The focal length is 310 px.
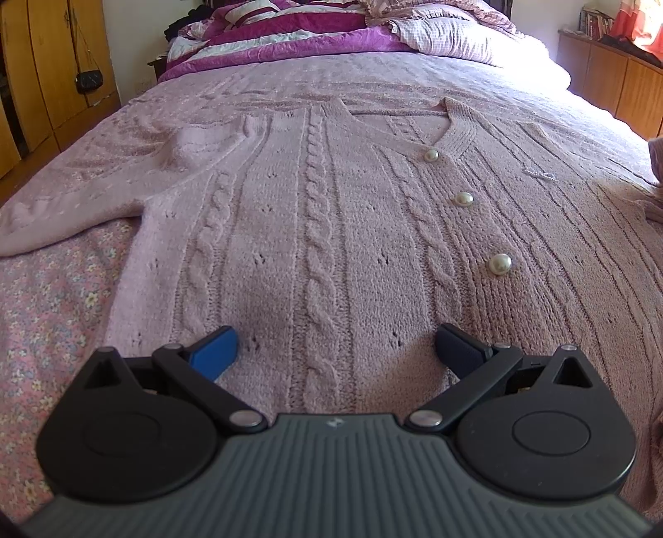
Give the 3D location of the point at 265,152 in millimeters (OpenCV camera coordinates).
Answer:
(-71, -100, 287)

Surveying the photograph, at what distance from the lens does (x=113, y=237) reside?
0.651 ft

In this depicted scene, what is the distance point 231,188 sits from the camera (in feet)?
0.78

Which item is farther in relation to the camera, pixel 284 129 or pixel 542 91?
pixel 542 91

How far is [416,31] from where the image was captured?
0.92 metres

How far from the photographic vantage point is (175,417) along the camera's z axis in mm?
54

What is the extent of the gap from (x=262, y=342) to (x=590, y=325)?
19.4cm

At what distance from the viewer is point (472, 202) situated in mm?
216

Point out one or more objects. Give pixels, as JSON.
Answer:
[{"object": "pink cable-knit cardigan", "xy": [331, 231]}, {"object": "wardrobe", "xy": [49, 70]}]

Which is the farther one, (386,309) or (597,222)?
(597,222)

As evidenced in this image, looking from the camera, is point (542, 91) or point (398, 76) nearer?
point (398, 76)

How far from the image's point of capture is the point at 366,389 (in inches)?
5.03

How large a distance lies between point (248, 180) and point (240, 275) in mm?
109

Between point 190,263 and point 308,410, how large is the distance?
11.5 cm

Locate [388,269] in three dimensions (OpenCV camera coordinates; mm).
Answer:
(29, 8, 174)

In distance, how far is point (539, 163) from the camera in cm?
27.6

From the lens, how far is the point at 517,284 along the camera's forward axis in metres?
0.16

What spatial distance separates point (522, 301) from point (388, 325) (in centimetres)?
8.2
